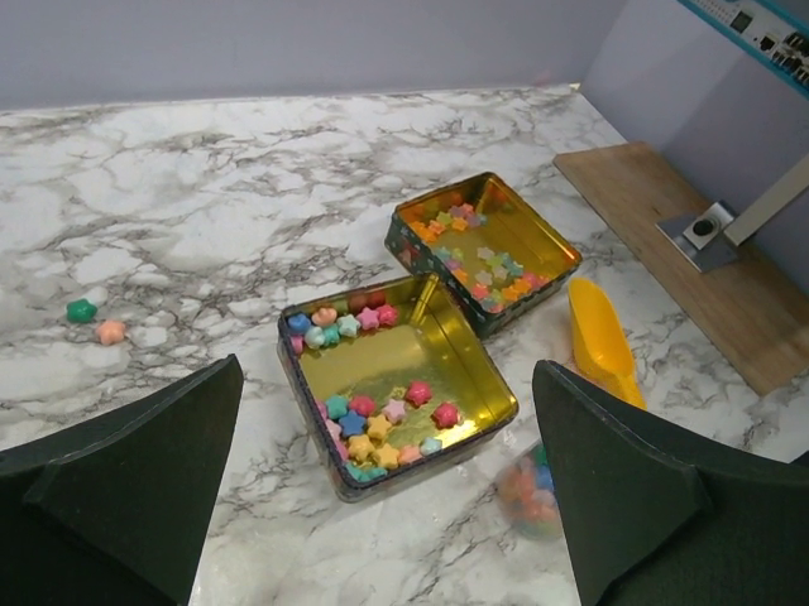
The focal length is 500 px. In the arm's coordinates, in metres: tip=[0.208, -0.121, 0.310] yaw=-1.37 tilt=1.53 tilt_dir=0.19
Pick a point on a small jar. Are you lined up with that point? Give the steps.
Small jar: at (523, 485)
Spot straight below the gripper: (306, 563)
Gap right in the image: about 0.163 m
Gap up in the image: about 0.055 m
Image right, in the arm's axes = (cos(yaw), sin(yaw)) = (cos(-1.37), sin(-1.37)) = (0.199, -0.980)
Image up, in the arm's axes = (-sin(yaw), cos(yaw)) = (0.980, 0.199)
Move = gap right * image right + gap up * image up = 0.163 * (0.199, -0.980) + 0.055 * (0.980, 0.199) = (0.086, -0.149) m
Goal = tip + move = (0.208, -0.121) + (0.086, -0.149) = (0.294, -0.270) m
Length of the move = sqrt(0.086^2 + (-0.149)^2) = 0.172 m
Lined up (within 0.02 m)? 0.172 >= 0.02, so no
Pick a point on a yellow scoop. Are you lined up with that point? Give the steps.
Yellow scoop: at (602, 352)
Spot straight below the gripper: (306, 563)
Gap right in the image: about 0.281 m
Gap up in the image: about 0.207 m
Image right, in the arm's axes = (cos(yaw), sin(yaw)) = (cos(-1.37), sin(-1.37)) = (0.199, -0.980)
Image up, in the arm's axes = (-sin(yaw), cos(yaw)) = (0.980, 0.199)
Move = gap right * image right + gap up * image up = 0.281 * (0.199, -0.980) + 0.207 * (0.980, 0.199) = (0.259, -0.234) m
Goal = tip + move = (0.208, -0.121) + (0.259, -0.234) = (0.467, -0.355) m
Length of the move = sqrt(0.259^2 + (-0.234)^2) = 0.349 m
Lined up (within 0.02 m)? 0.349 >= 0.02, so no
